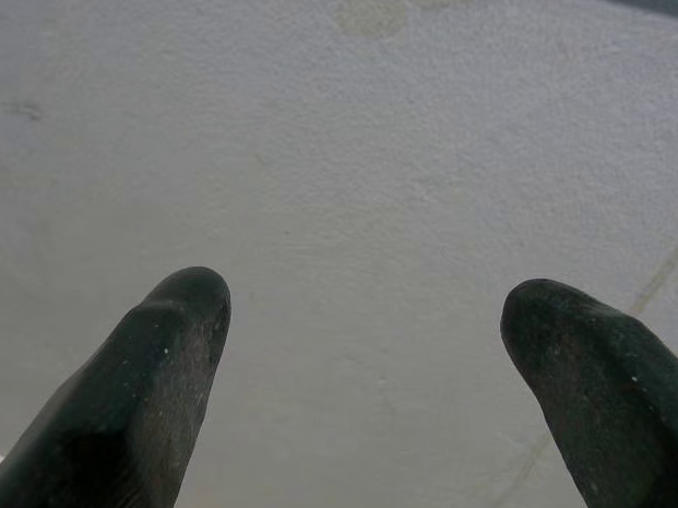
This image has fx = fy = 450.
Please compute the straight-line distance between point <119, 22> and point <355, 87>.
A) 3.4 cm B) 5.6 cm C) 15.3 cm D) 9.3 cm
C
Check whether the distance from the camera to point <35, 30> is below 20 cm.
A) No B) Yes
A
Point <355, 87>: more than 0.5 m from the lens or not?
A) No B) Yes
A
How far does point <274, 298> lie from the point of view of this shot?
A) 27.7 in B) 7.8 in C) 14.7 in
C
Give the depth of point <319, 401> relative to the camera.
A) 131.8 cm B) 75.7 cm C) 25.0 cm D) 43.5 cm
D
